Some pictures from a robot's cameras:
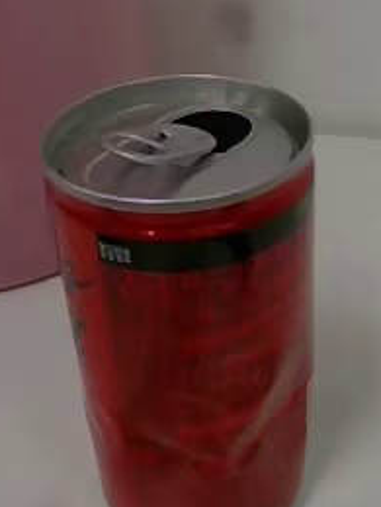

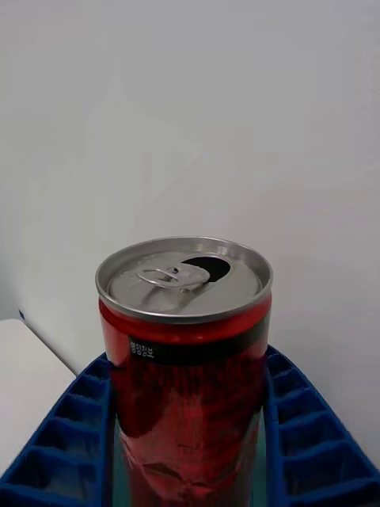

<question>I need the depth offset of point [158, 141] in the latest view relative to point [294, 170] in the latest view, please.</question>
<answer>5.7 cm</answer>
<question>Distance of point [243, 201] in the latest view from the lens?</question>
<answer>20.2 cm</answer>
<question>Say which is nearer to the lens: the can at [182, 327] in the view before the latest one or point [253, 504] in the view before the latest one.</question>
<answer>the can at [182, 327] in the view before the latest one</answer>
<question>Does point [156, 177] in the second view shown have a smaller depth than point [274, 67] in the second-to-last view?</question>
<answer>yes</answer>
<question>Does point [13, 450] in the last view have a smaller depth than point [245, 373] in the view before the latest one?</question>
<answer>no</answer>
